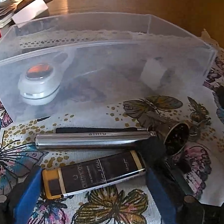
the dark gold-trimmed rectangular box at 96,176 to the butterfly-print cloth at 111,216 dist - 3.1 cm
the dark gold-trimmed rectangular box at 96,176 grip opening - 2.2 cm
camera-to-dark gold-trimmed rectangular box at 96,176 distance - 10.5 cm
